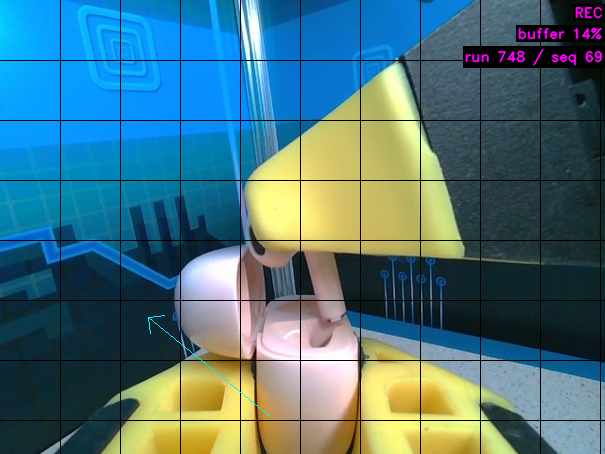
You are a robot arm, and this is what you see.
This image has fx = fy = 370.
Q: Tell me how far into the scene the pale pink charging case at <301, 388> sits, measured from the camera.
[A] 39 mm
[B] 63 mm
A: [B] 63 mm
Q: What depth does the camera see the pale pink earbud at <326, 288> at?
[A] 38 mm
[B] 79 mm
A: [B] 79 mm
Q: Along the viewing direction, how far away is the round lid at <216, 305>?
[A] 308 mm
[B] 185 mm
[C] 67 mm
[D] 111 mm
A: [C] 67 mm
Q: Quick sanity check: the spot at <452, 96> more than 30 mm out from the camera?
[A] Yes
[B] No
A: [A] Yes
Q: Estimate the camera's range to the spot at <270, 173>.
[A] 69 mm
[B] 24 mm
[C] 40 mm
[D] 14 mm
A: [A] 69 mm
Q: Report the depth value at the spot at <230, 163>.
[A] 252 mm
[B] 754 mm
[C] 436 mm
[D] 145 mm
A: [B] 754 mm
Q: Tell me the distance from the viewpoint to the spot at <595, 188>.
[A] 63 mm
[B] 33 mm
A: [A] 63 mm
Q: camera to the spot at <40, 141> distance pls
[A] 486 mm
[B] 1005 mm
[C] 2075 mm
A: [A] 486 mm
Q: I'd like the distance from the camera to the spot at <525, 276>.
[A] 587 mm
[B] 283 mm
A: [A] 587 mm
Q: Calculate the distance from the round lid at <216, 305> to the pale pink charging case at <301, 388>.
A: 21 mm
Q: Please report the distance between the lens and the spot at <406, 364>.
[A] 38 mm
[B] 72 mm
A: [B] 72 mm
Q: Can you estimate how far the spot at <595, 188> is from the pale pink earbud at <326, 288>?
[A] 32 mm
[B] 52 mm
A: [B] 52 mm
